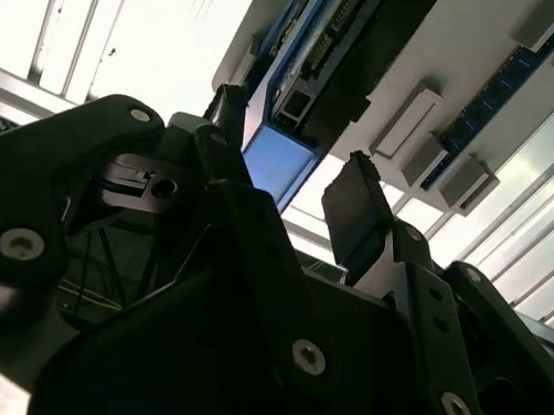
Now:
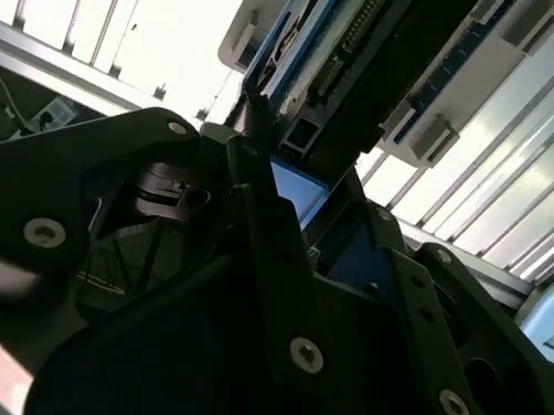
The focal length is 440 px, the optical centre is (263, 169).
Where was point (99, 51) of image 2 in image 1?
[72, 80]
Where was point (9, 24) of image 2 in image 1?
out of view
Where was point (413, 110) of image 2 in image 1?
[445, 152]
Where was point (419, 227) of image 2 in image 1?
hidden
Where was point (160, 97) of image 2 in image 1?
hidden
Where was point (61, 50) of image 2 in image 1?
[26, 79]
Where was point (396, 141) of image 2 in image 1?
[424, 187]
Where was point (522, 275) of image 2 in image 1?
out of view
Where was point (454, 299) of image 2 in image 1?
on the gripper
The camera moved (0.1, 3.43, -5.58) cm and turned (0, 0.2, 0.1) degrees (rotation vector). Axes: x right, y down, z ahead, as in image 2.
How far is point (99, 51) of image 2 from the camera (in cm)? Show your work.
In image 1: (72, 80)
Lens distortion: small
Without the rotation = (72, 80) rotated by (0, -0.2, -0.1) degrees = (70, 80)
Disparity in x = 70 − 99 = -29 px
Pixels from centre = 70 − 263 = -193 px
Depth = (focal length × move right − pixels from centre × move ahead) ÷ disparity = (440 × 0.1 − (-193) × (-5.58)) ÷ (-29) = (44 − 1076.94) ÷ (-29) = -1032.94 ÷ (-29) = 35.6 cm
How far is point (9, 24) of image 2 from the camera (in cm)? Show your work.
In image 1: out of view, so can't triangulate
Depth by eye ≈ 34.0 cm
